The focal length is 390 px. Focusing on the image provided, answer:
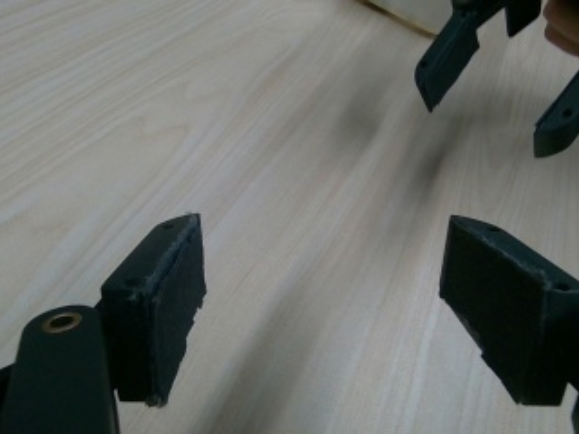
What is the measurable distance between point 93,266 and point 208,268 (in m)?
0.046

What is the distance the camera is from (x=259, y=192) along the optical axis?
0.649ft

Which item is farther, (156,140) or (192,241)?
(156,140)

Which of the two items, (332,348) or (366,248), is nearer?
(332,348)

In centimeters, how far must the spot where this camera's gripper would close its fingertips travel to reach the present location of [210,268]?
7.2

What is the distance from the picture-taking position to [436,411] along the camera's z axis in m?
0.155

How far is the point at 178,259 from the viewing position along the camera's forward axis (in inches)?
3.19

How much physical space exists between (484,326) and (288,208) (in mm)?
122

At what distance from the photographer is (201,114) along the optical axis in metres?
0.220

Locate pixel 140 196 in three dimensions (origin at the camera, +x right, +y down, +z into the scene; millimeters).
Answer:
(-69, -10, 181)

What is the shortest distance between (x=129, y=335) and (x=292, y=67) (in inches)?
9.11

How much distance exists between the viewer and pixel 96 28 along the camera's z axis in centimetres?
24.2

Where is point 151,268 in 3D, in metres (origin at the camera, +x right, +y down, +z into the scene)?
(-0.026, 0.010, 0.073)

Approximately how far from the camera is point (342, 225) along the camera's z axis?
7.80 inches

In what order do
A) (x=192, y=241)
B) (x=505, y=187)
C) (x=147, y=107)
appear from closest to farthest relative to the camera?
(x=192, y=241)
(x=147, y=107)
(x=505, y=187)

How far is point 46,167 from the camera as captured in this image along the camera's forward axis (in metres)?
0.178

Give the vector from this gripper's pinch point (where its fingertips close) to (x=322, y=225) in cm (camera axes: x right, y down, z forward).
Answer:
(0.7, -0.4, 8.2)

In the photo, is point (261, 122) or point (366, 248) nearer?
point (366, 248)

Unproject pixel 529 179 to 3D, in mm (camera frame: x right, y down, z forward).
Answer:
(155, -24, 253)

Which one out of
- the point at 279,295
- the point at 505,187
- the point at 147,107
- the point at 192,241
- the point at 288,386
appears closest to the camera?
the point at 192,241

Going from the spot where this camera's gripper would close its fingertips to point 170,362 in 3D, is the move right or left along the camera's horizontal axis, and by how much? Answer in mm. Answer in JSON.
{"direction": "left", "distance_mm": 33}

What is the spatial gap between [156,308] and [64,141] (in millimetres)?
156

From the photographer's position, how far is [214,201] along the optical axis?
0.620 ft

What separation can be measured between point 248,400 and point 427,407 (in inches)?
2.82

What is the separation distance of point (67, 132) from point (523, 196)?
0.261 meters

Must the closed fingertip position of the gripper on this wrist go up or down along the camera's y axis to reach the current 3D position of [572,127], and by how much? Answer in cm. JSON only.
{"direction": "up", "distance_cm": 4.2}

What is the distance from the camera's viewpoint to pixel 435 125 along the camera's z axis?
0.263 metres
